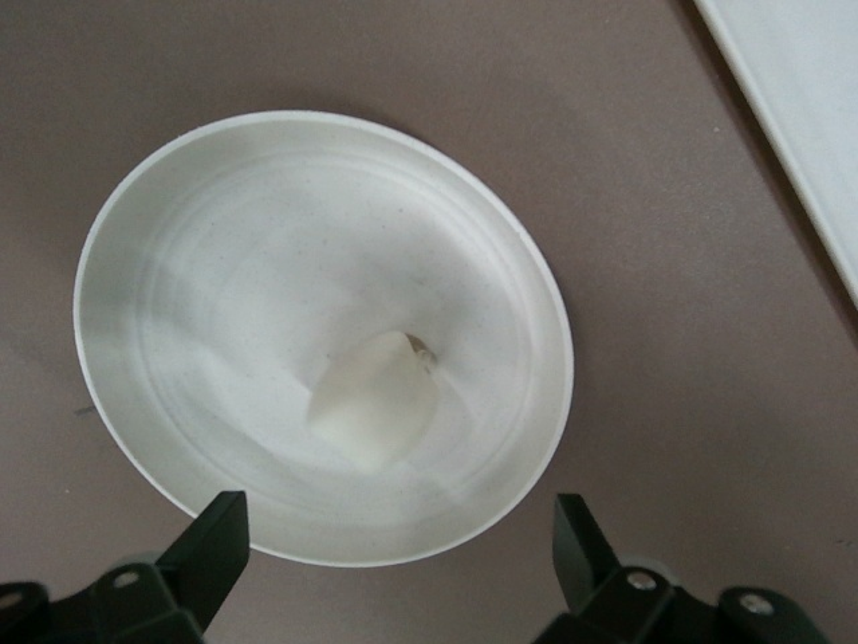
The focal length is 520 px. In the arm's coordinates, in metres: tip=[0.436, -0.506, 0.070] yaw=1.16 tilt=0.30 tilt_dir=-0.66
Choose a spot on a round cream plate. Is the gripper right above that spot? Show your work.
Round cream plate: pixel (109, 269)
Spot straight below the gripper: (418, 424)
Offset right in the picture ≈ -0.117 m
Offset up in the picture ≈ 0.069 m
Picture right, in the arm's axes = (cos(yaw), sin(yaw)) = (cos(1.16), sin(1.16)) = (0.399, 0.917)
Picture up, in the arm's axes = (-sin(yaw), cos(yaw)) = (-0.917, 0.399)
Move = offset right × picture right + offset up × picture up = -0.117 × (0.399, 0.917) + 0.069 × (-0.917, 0.399) = (-0.110, -0.080) m
New position = tip + move = (0.436, -0.506) + (-0.110, -0.080) = (0.326, -0.586) m
Length of the move = √((-0.110)² + (-0.080)²) = 0.136 m
Lined up (within 0.02 m)? 0.136 ≥ 0.02, so no
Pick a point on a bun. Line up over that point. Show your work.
Bun: pixel (377, 400)
Spot straight below the gripper: (418, 424)
Offset right in the picture ≈ -0.016 m
Offset up in the picture ≈ 0.014 m
Picture right, in the arm's axes = (cos(yaw), sin(yaw)) = (cos(1.16), sin(1.16)) = (0.399, 0.917)
Picture up, in the arm's axes = (-sin(yaw), cos(yaw)) = (-0.917, 0.399)
Move = offset right × picture right + offset up × picture up = -0.016 × (0.399, 0.917) + 0.014 × (-0.917, 0.399) = (-0.019, -0.009) m
New position = tip + move = (0.436, -0.506) + (-0.019, -0.009) = (0.417, -0.515) m
Length of the move = √((-0.019)² + (-0.009)²) = 0.021 m
Lined up before moving (within 0.02 m)? 0.021 ≥ 0.02, so no
